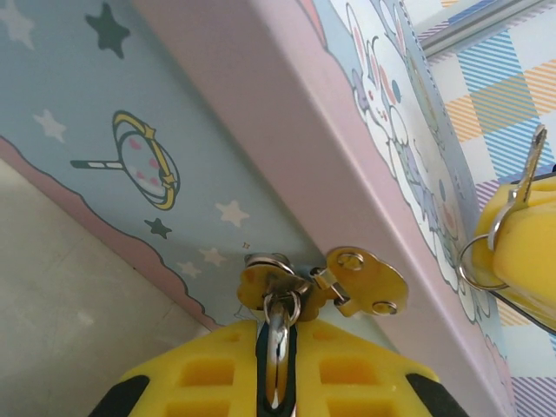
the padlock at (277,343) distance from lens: 0.069 meters
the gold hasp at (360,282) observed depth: 0.067 meters
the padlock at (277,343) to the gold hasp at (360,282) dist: 0.021 meters
